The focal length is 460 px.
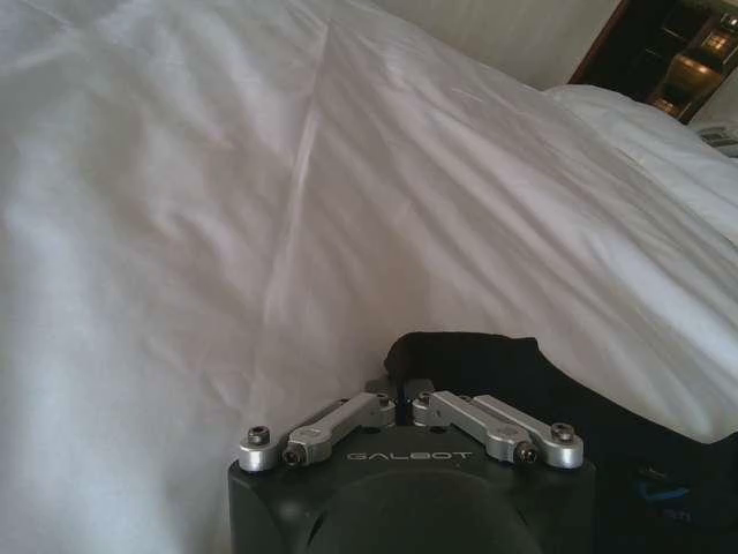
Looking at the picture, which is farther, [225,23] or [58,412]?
[225,23]

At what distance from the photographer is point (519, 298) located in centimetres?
33.0

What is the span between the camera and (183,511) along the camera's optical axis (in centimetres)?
14.5

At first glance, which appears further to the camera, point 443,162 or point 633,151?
point 633,151

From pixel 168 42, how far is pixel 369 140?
21.3cm

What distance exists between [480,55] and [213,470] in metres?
3.334

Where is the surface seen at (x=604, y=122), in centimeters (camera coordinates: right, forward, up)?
(56.4, 109.3, 38.8)

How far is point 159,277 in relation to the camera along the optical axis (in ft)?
0.682

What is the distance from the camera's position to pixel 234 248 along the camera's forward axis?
0.792ft

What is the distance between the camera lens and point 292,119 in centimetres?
39.1

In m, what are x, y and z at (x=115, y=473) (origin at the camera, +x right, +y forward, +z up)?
(-0.082, 0.146, -0.061)

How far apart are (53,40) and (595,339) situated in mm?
462

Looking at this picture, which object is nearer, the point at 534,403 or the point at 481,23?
the point at 534,403

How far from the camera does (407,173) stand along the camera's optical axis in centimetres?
41.6

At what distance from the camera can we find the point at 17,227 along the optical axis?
0.200m

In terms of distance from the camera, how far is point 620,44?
113.04 inches

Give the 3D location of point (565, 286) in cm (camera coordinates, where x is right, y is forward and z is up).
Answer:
(15.8, 36.9, -0.3)

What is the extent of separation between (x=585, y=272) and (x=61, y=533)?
1.321 ft

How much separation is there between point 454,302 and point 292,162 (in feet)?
0.520

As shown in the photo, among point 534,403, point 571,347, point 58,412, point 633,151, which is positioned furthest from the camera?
point 633,151

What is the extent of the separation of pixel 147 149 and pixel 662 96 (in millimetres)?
2357

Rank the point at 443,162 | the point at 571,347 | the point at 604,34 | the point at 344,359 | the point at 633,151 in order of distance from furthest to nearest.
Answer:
the point at 604,34, the point at 633,151, the point at 443,162, the point at 571,347, the point at 344,359

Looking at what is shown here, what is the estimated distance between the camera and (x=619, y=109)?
1120 millimetres
